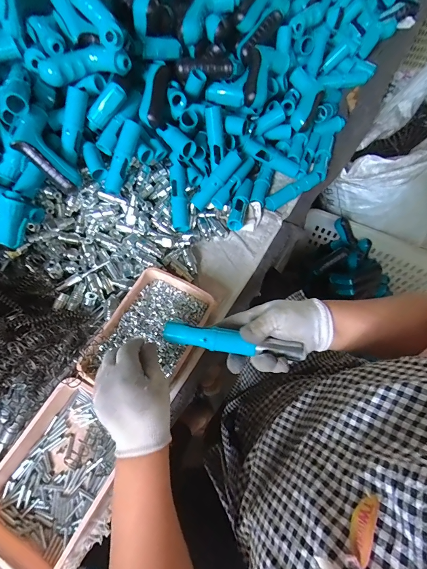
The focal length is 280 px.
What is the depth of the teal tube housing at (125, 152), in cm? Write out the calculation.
Edge pixels: (134, 121), (110, 194)
True size ≈ 13.6 cm
Size in pixels = √((134 − 110)² + (194 − 121)²) = 77 px
Distance from the camera = focal length × true size / size in pixels = 280 × 13.6 / 77 = 49.5 cm
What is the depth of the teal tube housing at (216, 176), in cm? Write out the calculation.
Edge pixels: (238, 152), (194, 207)
True size ≈ 13.3 cm
Size in pixels = √((238 − 194)² + (207 − 152)²) = 70 px
Distance from the camera = focal length × true size / size in pixels = 280 × 13.3 / 70 = 53.2 cm
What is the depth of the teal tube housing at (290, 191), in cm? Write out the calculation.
Edge pixels: (265, 207), (321, 173)
True size ≈ 13.3 cm
Size in pixels = √((321 − 265)² + (207 − 173)²) = 66 px
Distance from the camera = focal length × true size / size in pixels = 280 × 13.3 / 66 = 56.4 cm
